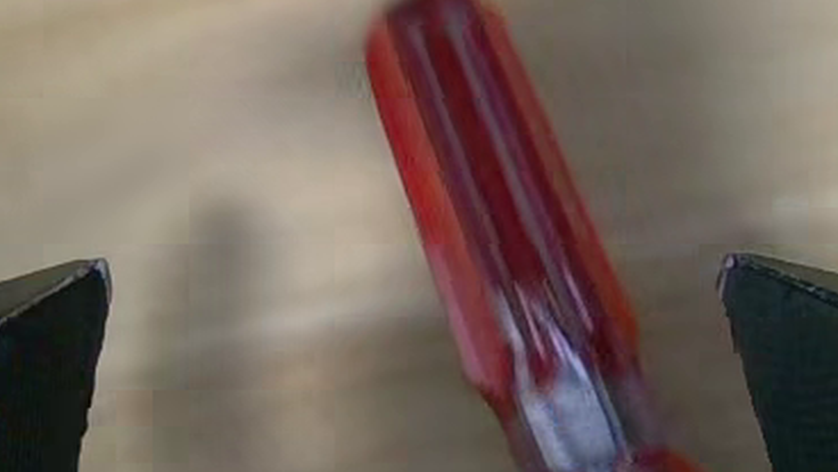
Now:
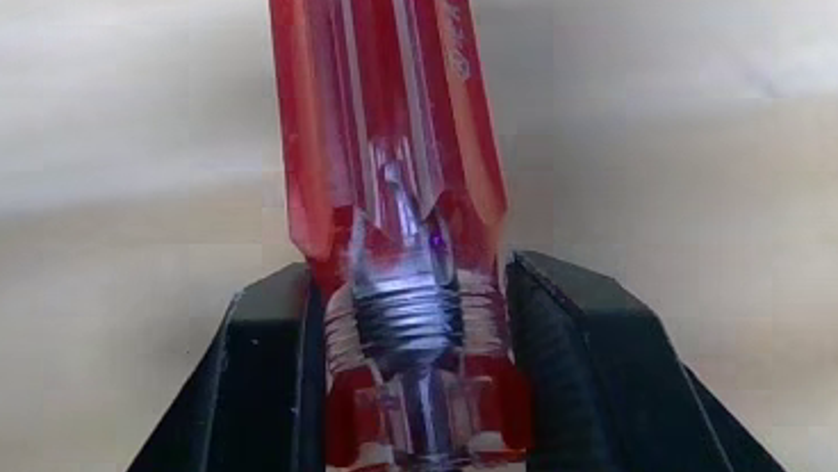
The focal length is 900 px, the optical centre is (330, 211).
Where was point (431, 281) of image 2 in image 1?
moved
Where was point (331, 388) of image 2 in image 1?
on the gripper
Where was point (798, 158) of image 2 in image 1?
out of view
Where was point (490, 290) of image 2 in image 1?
on the gripper
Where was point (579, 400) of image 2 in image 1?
on the gripper
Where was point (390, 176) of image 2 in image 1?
moved
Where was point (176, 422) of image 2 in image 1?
on the gripper
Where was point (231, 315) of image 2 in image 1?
on the gripper
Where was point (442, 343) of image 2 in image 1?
moved
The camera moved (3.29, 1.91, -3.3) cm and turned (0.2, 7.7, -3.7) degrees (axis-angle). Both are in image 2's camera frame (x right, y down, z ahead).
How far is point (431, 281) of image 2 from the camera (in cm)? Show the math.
In image 1: it moved, so can't triangulate
Estimated depth ≈ 8.8 cm
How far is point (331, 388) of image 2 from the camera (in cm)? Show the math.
In image 1: it moves with the camera, so can't triangulate
Estimated depth ≈ 8.8 cm
